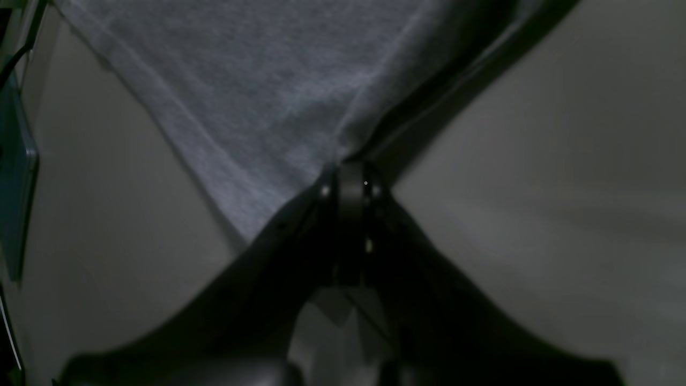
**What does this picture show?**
A dark gripper is holding or touching a piece of grey fabric above a plain, dimly lit surface, with a dark teal object at the left edge.

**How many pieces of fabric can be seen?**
There appears to be one piece of fabric.

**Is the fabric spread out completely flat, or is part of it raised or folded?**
Partly raised or folded

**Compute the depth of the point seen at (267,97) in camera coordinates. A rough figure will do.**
About 0.15 m.

